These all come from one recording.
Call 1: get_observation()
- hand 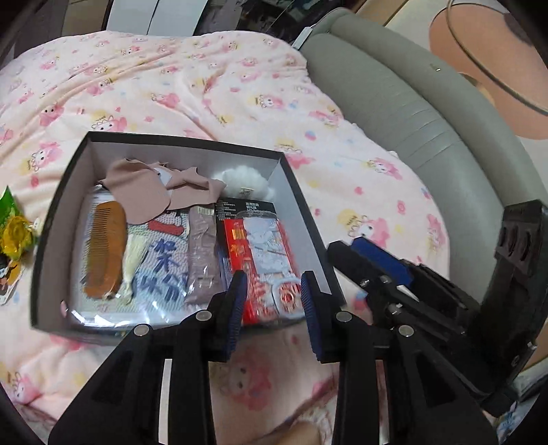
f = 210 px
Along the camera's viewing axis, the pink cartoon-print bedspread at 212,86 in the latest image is 481 mm out.
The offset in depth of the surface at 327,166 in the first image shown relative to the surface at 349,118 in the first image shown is -280 mm.
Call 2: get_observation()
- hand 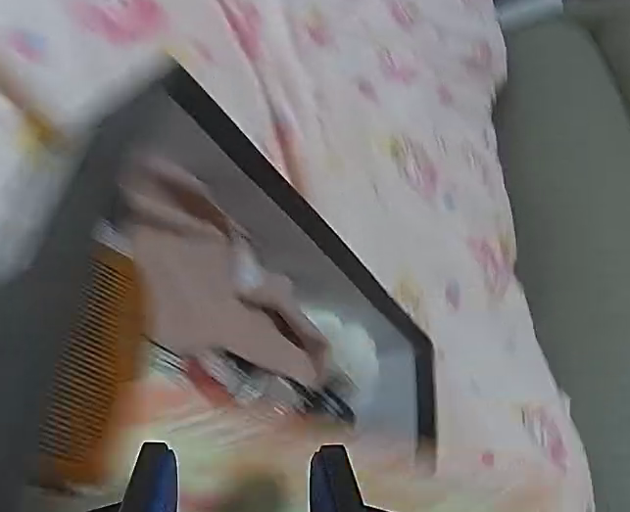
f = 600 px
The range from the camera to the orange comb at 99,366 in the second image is 253 mm.
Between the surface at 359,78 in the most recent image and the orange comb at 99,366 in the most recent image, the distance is 510 mm.
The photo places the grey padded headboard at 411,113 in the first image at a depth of 520 mm.
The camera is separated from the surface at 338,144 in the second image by 595 mm.
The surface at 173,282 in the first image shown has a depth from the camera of 202 mm.
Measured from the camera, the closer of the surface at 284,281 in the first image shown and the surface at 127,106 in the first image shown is the surface at 284,281 in the first image shown.
